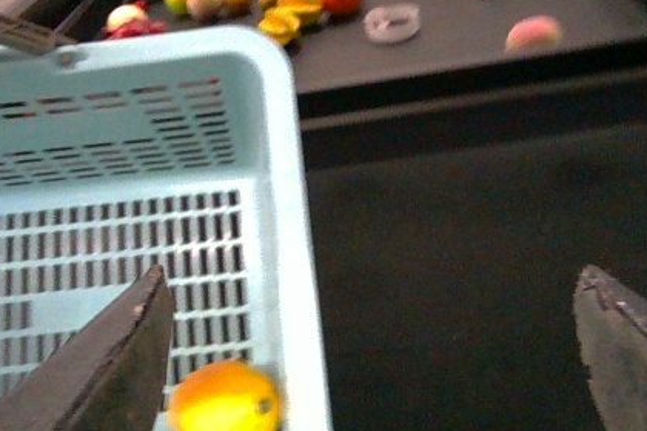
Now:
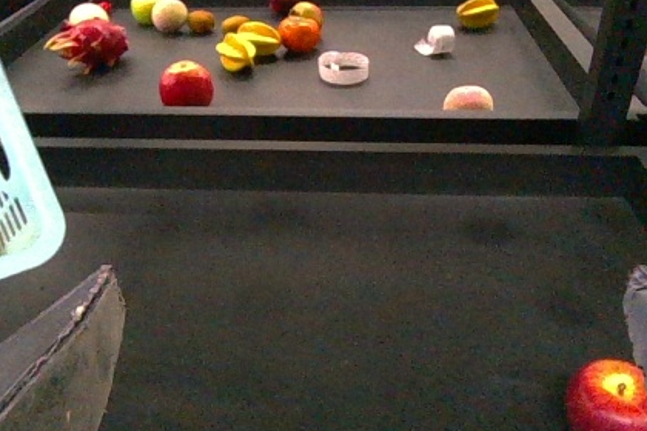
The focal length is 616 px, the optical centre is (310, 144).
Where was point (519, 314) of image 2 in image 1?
[634, 259]
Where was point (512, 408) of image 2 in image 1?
out of view
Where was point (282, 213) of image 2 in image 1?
[360, 188]
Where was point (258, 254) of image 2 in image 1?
[344, 236]
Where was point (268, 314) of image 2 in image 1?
[367, 298]
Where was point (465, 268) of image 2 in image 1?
[565, 217]
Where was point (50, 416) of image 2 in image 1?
on the gripper
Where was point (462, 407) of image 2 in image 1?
hidden
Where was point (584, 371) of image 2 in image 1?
out of view
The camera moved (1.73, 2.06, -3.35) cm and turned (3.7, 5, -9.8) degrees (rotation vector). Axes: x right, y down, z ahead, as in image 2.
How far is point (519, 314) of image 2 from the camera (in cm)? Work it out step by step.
Match in image 1: (634, 259)
Lens distortion: small
Corrected for the turn = (634, 259) rotated by (-3.7, -5, 9.8) degrees = (547, 343)
Shift in y = 343 - 314 = 29 px
Pixels from centre = 343 - 144 = 199 px
Depth = (focal length · move down - pixels from centre · move ahead) / shift = (616 · 2.06 - 199 · (-3.35)) / 29 = (1268.96 - (-666.65)) / 29 = 1935.61 / 29 = 66.7 cm
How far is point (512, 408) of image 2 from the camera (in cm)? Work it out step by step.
Match in image 1: out of view, so can't triangulate
Estimated depth ≈ 55.8 cm
